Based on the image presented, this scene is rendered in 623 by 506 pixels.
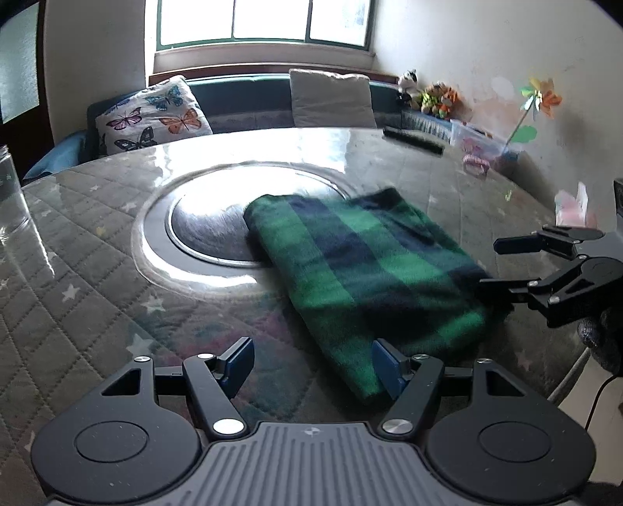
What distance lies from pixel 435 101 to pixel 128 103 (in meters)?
2.06

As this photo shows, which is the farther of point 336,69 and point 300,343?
point 336,69

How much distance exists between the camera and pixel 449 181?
0.48 metres

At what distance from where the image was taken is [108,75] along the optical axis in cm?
118.4

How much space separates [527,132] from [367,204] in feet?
4.84

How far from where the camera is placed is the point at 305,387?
18.0cm

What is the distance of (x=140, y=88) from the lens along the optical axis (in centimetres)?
137.7

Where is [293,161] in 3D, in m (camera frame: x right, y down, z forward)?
(-0.035, -0.191, 0.466)

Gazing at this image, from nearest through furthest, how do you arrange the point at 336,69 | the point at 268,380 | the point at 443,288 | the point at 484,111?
the point at 268,380
the point at 443,288
the point at 484,111
the point at 336,69

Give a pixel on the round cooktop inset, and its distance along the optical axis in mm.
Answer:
[210, 230], 305 mm

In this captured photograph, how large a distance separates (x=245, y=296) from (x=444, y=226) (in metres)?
0.27

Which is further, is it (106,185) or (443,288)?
(106,185)

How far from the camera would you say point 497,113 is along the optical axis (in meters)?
1.34

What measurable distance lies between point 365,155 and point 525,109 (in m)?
1.33

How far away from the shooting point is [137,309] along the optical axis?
0.689 feet

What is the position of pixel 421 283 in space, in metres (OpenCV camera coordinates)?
(0.080, 0.008, 0.204)

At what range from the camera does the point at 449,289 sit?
0.20m

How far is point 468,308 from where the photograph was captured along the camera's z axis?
0.20 meters
